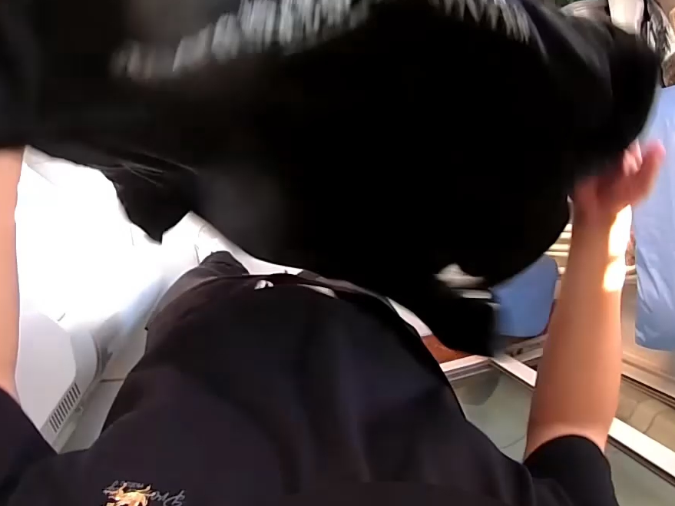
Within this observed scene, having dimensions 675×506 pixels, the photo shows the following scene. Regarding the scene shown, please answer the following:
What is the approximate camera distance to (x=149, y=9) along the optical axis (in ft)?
0.715

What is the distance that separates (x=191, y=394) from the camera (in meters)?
0.308

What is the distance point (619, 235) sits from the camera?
0.415 meters

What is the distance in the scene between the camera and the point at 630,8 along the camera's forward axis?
88.6 centimetres

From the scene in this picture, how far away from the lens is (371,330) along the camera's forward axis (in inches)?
17.11

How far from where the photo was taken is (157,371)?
0.357 m

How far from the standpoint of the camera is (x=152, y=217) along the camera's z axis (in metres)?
0.632

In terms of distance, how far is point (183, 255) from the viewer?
1.473m
